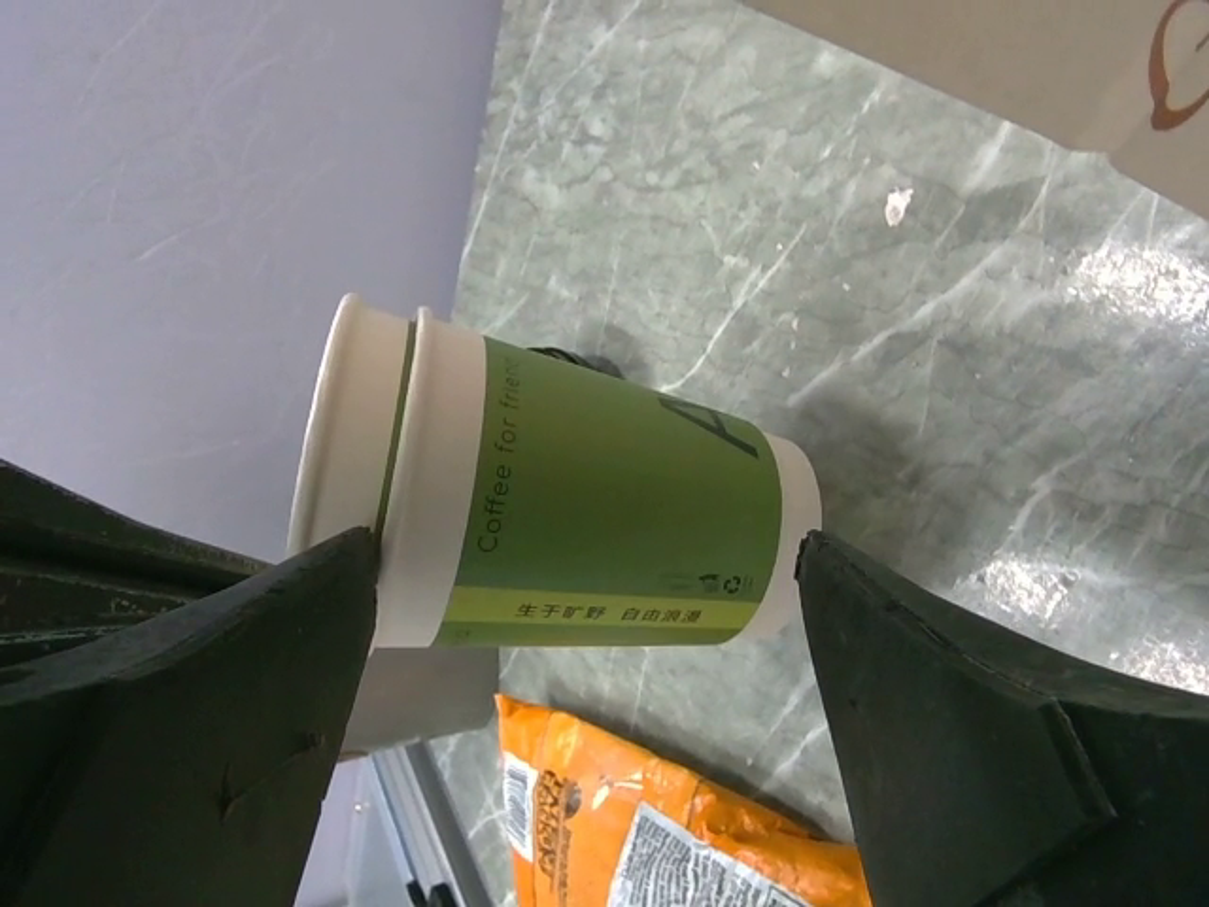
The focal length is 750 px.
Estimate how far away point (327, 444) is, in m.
0.143
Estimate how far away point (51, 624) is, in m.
0.116
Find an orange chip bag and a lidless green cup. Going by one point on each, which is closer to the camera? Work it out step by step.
Orange chip bag: pixel (614, 826), depth ≈ 27.5 cm
Lidless green cup: pixel (552, 501), depth ≈ 15.9 cm
Comparison: 15.9 < 27.5
Closer: lidless green cup
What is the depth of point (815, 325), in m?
0.237
